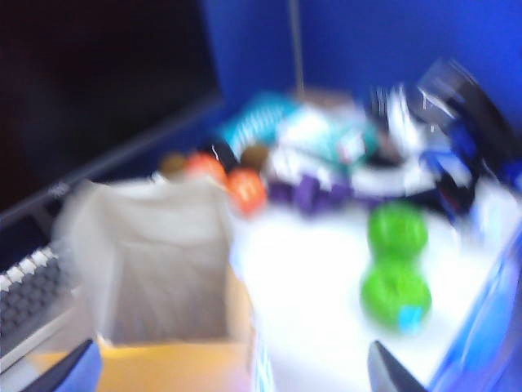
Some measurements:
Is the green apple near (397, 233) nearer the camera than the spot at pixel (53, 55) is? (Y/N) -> N
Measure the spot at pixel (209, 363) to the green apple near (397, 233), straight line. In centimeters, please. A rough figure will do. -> 37 centimeters
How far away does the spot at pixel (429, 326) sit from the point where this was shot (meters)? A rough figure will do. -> 0.45 meters
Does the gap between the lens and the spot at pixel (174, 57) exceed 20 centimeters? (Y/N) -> Y
